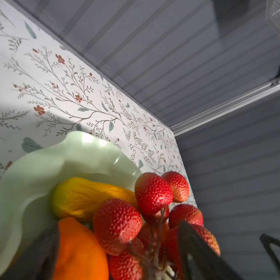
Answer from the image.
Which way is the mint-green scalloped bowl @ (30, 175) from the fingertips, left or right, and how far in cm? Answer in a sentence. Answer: That's 7.0 cm left.
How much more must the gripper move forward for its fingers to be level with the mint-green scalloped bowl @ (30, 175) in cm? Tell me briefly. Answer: 4.1 cm forward.
